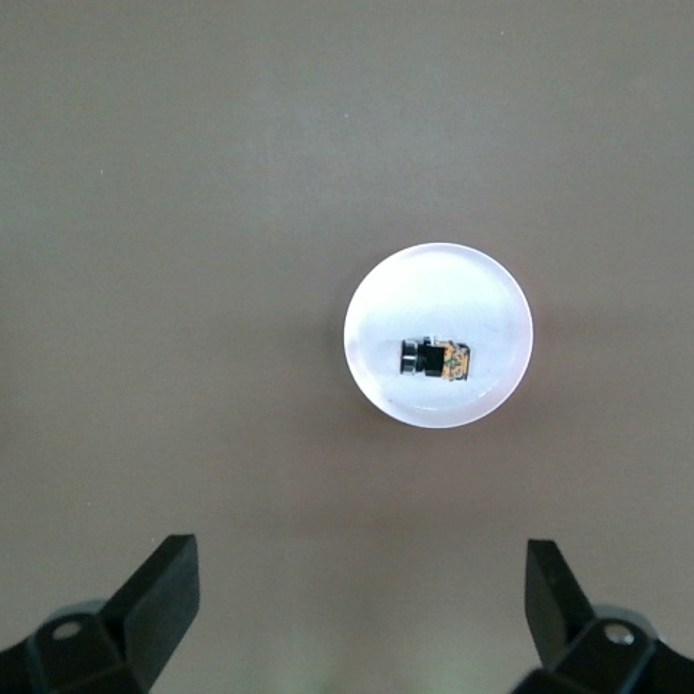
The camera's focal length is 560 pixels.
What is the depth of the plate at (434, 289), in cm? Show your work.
Actual span: about 18.6 cm
Edge pixels: (344, 335), (532, 335)
Apparent span = 532 - 344 = 188 px
Depth = focal length * actual span / apparent span = 560 * 18.6 / 188 = 55.4 cm
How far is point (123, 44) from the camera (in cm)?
51.0
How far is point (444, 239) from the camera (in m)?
0.547
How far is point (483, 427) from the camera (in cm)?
58.8
